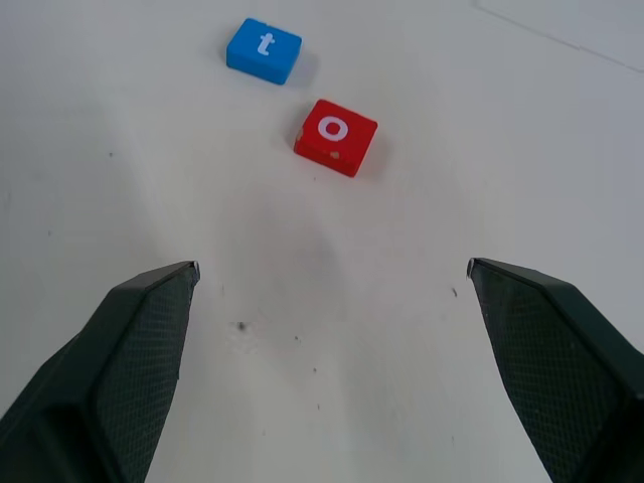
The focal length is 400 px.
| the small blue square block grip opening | 33 mm |
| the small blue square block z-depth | 197 mm |
